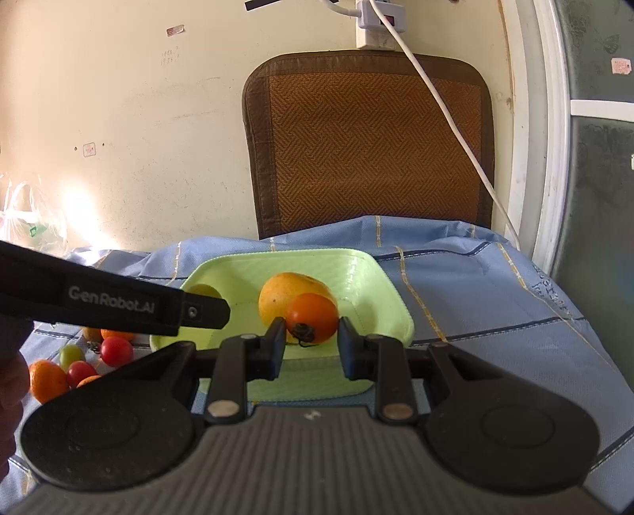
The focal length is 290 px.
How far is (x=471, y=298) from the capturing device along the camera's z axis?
0.931 feet

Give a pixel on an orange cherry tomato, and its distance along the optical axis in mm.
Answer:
(313, 317), 135 mm

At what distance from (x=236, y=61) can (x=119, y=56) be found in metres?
0.23

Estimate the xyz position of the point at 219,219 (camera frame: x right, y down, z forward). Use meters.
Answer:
(-0.143, -0.055, 0.455)

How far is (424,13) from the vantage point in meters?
0.32

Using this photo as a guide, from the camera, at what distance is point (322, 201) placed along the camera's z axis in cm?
41.8

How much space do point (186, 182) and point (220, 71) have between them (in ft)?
0.60

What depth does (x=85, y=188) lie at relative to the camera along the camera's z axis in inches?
16.97

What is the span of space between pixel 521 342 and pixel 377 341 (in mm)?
207

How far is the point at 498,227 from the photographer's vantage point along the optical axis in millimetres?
439

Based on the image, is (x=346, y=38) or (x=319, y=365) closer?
(x=319, y=365)

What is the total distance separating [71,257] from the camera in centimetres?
43.7

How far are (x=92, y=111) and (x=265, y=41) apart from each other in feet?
1.09

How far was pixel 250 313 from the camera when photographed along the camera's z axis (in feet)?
0.94

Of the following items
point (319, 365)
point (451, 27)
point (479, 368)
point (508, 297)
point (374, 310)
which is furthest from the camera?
point (451, 27)

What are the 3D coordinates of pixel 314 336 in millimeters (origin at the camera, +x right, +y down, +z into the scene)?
(2, 39, 135)

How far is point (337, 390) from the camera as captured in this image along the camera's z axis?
0.17 metres

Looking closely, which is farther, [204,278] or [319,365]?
[204,278]
